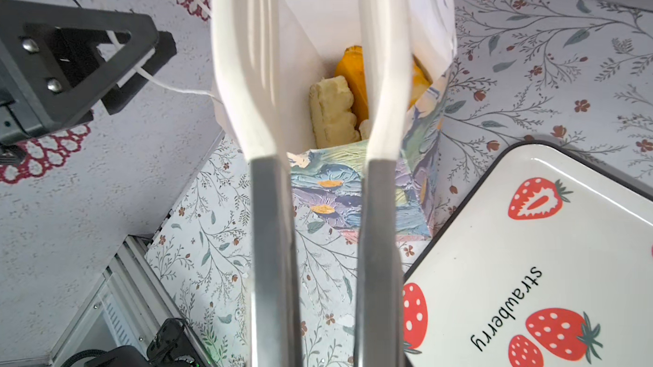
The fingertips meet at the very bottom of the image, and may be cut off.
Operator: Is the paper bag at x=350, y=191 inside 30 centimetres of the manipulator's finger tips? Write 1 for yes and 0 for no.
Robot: 1
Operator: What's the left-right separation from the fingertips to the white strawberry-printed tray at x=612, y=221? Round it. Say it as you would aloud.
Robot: Thirty-one centimetres right
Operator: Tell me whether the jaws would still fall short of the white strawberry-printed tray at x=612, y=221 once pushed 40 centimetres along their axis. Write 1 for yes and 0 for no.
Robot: 0
